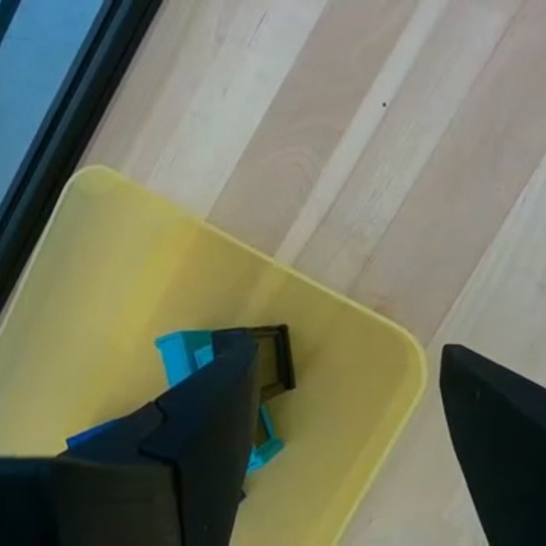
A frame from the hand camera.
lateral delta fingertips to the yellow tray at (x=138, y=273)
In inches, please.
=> 4.3 inches to the left.
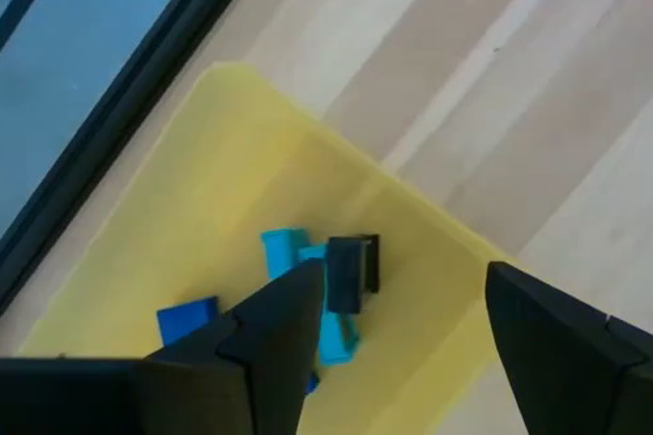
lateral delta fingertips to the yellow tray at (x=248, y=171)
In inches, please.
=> 3.3 inches to the left.
